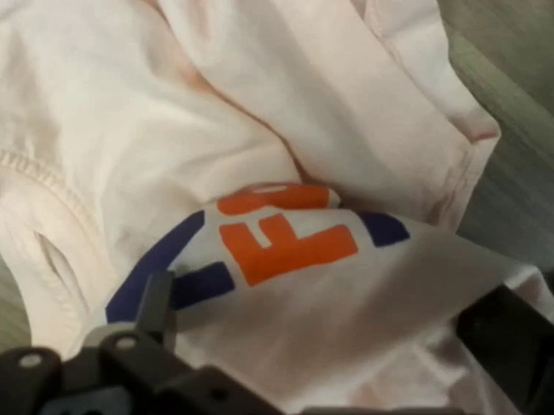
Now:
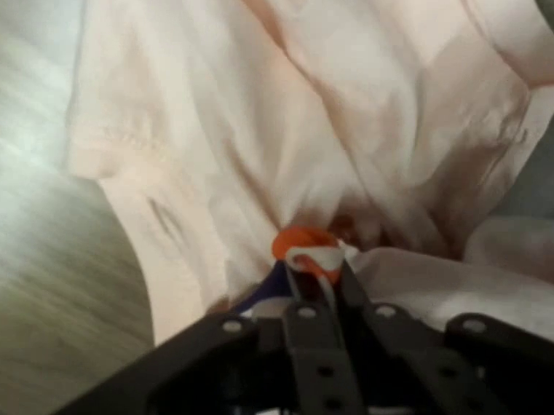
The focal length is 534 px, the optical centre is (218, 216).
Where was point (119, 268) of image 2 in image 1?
out of view
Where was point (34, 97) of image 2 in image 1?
out of view
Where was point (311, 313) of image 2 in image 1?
on the gripper
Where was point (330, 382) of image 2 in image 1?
on the gripper
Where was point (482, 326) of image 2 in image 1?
on the gripper
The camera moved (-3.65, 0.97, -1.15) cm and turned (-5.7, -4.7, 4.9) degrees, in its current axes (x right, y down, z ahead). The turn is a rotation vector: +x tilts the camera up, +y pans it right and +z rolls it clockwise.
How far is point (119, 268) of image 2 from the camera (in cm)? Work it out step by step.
Same point in image 1: out of view, so can't triangulate
Estimated depth ~ 24.6 cm
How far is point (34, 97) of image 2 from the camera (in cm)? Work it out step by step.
Same point in image 1: out of view, so can't triangulate
Estimated depth ~ 21.8 cm
